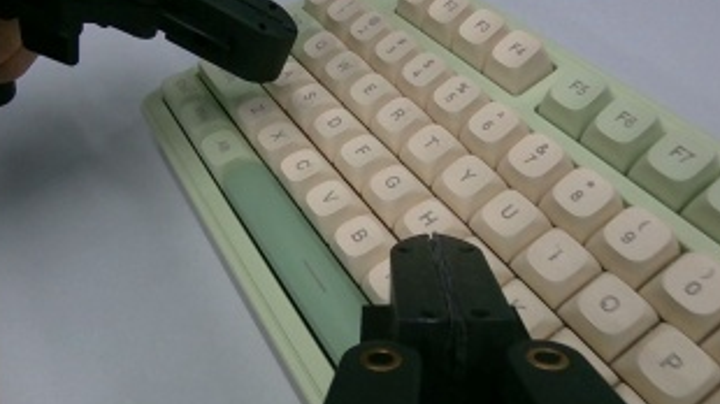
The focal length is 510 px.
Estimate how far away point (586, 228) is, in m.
0.140
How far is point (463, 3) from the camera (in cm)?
19.4
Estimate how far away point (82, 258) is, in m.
0.208
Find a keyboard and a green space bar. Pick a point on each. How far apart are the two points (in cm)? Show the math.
Keyboard: pixel (433, 124), depth ≈ 17.3 cm
Green space bar: pixel (328, 298), depth ≈ 14.6 cm
Offset in the image plane ≈ 6.5 cm
Depth offset = 17.3 − 14.6 = 2.7 cm
Distance = √(offset in the image plane² + depth offset²) = √(6.5² + 2.7²) = 7.0 cm
